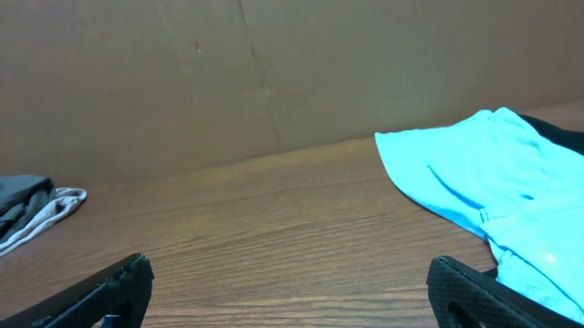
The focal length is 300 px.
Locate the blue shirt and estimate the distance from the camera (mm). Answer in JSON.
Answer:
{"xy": [494, 182], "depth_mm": 372}

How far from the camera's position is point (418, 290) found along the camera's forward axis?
0.282 m

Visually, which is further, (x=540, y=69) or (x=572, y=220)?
(x=540, y=69)

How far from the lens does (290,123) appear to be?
0.624 meters

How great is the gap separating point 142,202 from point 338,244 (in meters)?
0.419

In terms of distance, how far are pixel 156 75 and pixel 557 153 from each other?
661mm

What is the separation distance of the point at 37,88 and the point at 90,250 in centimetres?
38.4

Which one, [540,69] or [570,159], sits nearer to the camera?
[570,159]

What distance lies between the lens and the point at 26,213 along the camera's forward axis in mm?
565

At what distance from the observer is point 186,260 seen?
0.401 metres

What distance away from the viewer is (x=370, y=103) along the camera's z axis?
0.597 m

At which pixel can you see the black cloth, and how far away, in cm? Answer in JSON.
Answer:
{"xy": [568, 135], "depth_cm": 42.1}

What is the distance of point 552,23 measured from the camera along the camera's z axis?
0.522 metres

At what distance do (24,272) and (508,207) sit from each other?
0.684 m

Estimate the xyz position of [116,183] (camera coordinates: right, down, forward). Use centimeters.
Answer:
(-42.3, 5.1, 71.9)

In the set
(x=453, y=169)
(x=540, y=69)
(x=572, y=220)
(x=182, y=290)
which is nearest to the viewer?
(x=572, y=220)

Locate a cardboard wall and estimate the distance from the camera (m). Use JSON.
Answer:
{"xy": [182, 74], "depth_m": 0.583}

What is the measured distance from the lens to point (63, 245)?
1.671ft

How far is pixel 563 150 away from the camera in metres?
0.374

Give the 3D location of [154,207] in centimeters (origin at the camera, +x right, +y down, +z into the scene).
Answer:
(-25.6, 8.5, 56.0)
